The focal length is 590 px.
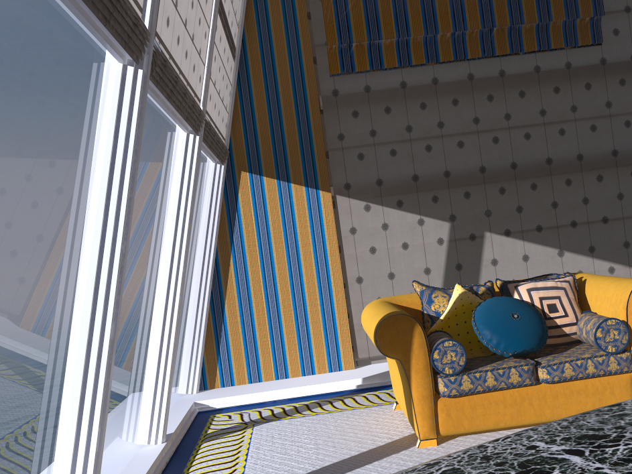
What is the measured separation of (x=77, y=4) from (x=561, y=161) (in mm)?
4923

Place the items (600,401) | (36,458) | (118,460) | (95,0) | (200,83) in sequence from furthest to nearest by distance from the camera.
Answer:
1. (36,458)
2. (118,460)
3. (200,83)
4. (600,401)
5. (95,0)

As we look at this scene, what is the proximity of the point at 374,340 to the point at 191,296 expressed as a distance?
890cm

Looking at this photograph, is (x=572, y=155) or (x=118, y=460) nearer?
(x=572, y=155)

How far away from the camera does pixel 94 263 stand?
255 cm

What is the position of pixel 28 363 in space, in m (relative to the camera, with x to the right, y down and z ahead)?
(-10.49, 4.63, 21.74)

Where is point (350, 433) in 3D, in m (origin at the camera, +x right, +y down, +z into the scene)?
(0.24, 1.33, 3.99)

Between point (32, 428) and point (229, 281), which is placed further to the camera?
point (32, 428)

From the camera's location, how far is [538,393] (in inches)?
140

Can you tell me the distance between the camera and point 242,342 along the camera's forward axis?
559 centimetres

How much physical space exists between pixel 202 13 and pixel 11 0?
23.7 metres

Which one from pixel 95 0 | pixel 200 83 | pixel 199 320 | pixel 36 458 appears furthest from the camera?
pixel 36 458

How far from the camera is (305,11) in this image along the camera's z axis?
567 centimetres

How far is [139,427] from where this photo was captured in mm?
9274

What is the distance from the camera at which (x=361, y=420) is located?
424cm

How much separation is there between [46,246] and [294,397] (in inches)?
793

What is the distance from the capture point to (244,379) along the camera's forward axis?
5578 mm

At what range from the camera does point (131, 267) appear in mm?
23573

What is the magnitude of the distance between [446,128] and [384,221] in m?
1.08

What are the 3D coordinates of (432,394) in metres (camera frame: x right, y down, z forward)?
(0.70, 0.95, 3.54)

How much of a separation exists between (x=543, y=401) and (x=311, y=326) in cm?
250

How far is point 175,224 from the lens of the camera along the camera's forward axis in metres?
4.07

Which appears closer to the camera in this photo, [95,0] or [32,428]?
[95,0]
